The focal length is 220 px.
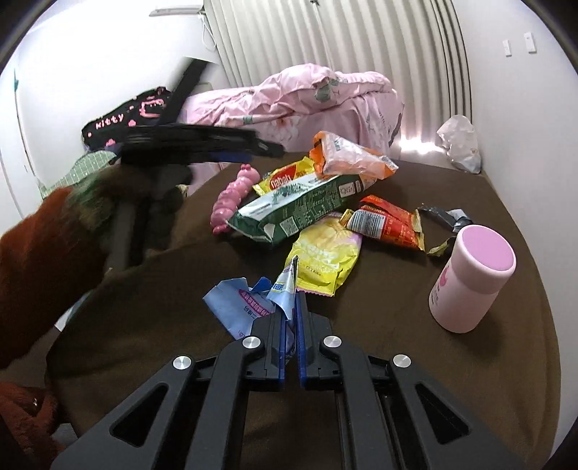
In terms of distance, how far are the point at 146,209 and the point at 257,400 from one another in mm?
187

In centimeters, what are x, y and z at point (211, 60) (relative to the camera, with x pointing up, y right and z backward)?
(234.5, -100.3, -203.4)

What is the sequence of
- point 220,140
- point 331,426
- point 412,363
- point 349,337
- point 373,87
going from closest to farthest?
1. point 412,363
2. point 331,426
3. point 349,337
4. point 220,140
5. point 373,87

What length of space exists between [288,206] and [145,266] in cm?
19.2

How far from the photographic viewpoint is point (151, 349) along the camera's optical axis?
5.90 inches

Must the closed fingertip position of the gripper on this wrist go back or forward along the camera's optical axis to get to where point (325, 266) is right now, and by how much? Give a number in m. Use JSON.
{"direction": "forward", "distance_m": 0.054}

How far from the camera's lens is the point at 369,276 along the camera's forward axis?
0.18 m

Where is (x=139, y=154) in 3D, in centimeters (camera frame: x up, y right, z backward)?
(7.5, -12.6, -14.6)

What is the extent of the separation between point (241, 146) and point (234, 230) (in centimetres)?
10.9

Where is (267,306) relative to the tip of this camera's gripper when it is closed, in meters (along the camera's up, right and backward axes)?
(-0.004, -0.015, -0.008)

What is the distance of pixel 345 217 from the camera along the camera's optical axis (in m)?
0.22

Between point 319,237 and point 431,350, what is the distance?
0.463ft

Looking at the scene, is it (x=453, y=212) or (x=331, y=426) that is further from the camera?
(x=453, y=212)

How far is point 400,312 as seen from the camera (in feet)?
0.50

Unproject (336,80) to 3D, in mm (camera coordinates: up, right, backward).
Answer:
(363, 105, -397)

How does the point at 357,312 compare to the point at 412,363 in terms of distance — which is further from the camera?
the point at 357,312

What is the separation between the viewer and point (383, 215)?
20.0 cm

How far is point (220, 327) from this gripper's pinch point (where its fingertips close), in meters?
0.07

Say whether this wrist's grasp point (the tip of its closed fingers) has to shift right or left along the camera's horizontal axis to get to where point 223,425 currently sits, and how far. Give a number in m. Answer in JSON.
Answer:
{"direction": "left", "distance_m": 0.018}

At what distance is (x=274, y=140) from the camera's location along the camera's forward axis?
0.57 m

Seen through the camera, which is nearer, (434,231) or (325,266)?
(325,266)

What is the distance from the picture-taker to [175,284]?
207mm

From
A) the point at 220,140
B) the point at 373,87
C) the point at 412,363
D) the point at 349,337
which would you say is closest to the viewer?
the point at 412,363

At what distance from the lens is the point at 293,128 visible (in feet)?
1.70

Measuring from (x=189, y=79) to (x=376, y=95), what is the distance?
0.77 meters

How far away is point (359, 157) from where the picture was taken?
0.22 metres

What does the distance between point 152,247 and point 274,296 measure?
15.7cm
